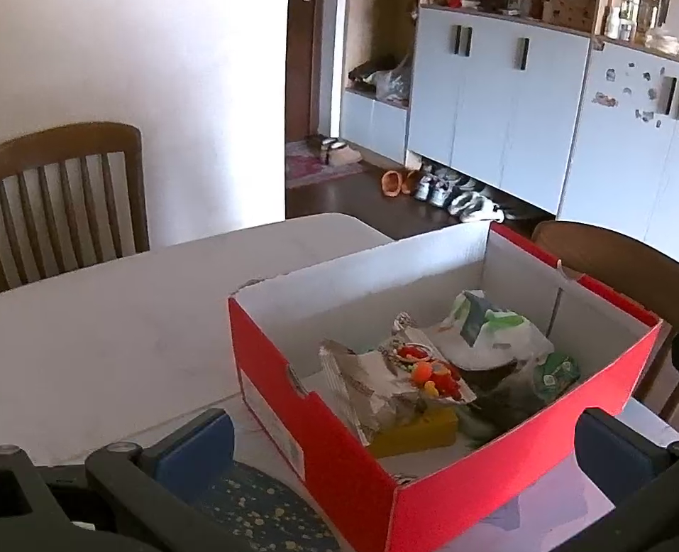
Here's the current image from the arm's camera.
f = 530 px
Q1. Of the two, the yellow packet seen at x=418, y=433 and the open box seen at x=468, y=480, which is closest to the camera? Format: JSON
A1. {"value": "open box"}

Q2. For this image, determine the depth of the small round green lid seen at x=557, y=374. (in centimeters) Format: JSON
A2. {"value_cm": 41.9}

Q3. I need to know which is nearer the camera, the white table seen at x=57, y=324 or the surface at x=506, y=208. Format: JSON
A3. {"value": "white table seen at x=57, y=324"}

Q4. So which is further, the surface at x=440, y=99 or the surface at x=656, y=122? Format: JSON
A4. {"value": "surface at x=440, y=99"}

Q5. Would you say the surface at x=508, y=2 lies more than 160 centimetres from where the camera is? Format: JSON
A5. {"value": true}

